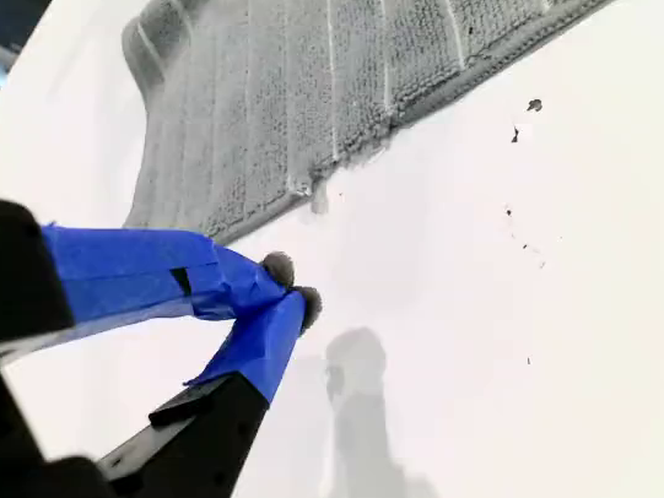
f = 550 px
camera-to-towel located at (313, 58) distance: 220 mm
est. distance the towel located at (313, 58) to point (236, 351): 145 mm
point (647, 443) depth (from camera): 103 mm
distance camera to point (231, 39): 280 mm
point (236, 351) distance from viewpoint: 113 mm
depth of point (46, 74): 621 mm
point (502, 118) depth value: 149 mm
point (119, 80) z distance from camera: 408 mm
